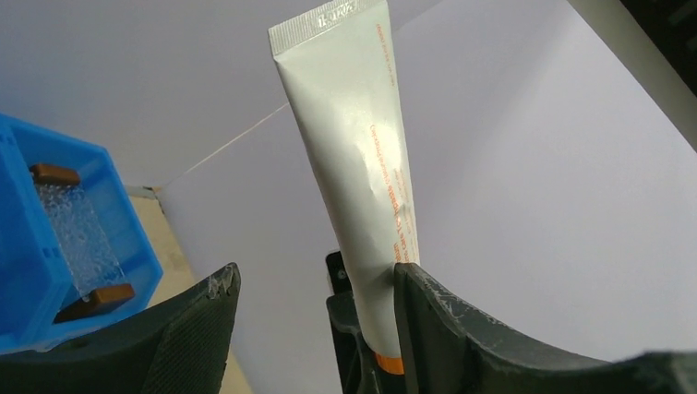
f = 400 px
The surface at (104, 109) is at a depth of 0.57 m.
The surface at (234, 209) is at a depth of 0.85 m.
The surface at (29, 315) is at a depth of 0.36 m.
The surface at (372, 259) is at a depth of 0.14 m.
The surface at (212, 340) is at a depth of 0.11 m.
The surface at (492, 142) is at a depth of 0.77 m.
